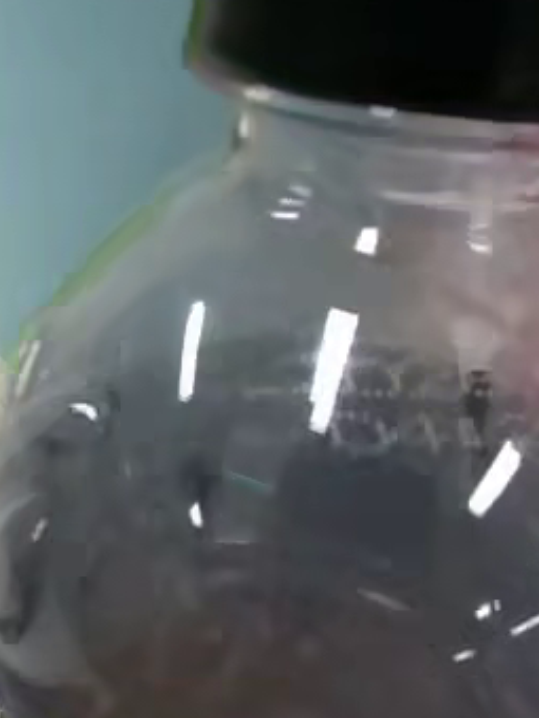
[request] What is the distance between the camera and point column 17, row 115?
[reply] Looks like 25.7 centimetres.
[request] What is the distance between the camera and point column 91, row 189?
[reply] Looks like 26.1 centimetres.
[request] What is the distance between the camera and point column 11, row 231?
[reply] Looks like 28.2 centimetres.
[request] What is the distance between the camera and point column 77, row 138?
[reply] Looks like 25.4 centimetres.
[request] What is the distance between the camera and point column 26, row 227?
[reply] Looks like 27.7 centimetres.
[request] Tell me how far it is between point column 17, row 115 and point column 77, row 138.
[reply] I get 2.1 centimetres.
